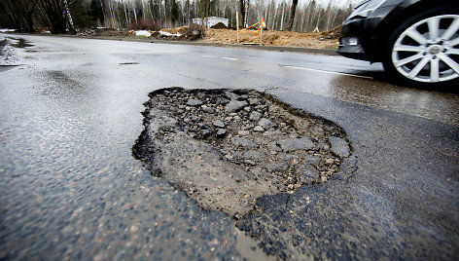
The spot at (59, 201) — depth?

Roughly 71.6 cm from the viewpoint.

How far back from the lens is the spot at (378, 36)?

About 146.6 cm from the camera.

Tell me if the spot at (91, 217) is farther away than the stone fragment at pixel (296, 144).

No.

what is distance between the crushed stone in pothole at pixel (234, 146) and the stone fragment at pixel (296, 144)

Close to 24.2 cm.

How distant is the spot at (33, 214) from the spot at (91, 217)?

~16.2 cm

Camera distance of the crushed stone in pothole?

Its depth is about 99.0 cm.

